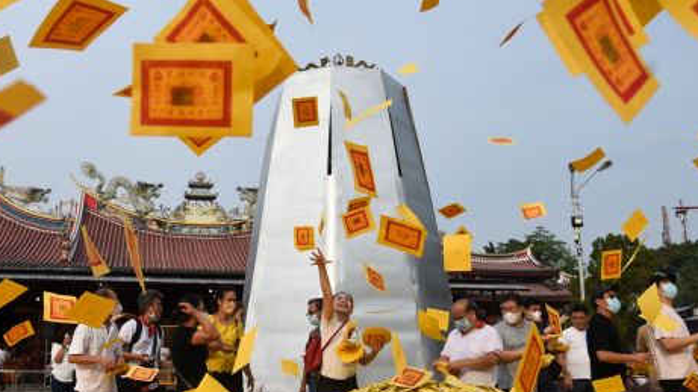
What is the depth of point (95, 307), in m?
4.184
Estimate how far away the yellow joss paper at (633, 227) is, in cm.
506.6
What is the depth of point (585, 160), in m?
4.211
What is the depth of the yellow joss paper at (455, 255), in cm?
562.1
